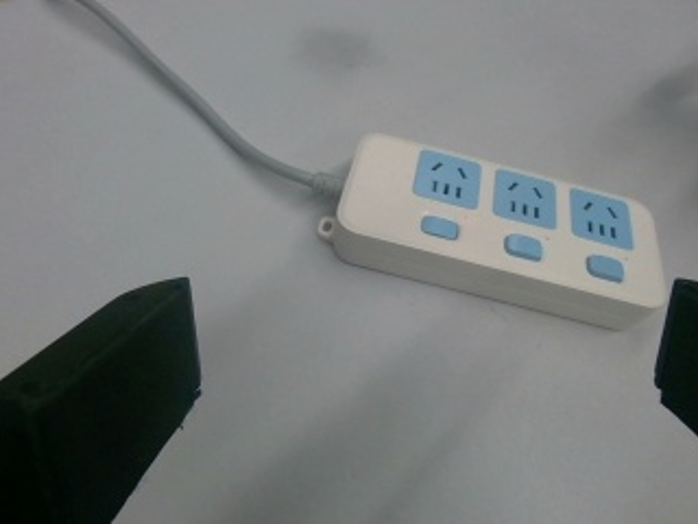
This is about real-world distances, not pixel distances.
the spot at pixel (531, 29) to the spot at pixel (600, 160) dist:
0.15 m
camera range gap the spot at pixel (426, 99) over the spot at pixel (330, 197):
0.06 m
the spot at pixel (5, 147) range from camera:
0.27 m
camera range to the spot at pixel (600, 160):
0.31 m
depth at the spot at pixel (136, 232):
0.25 m
point-to-point distance the spot at pixel (330, 197)–the spot at pixel (136, 232):
0.10 m
the spot at pixel (535, 62) distance from viewpoint:
0.37 m
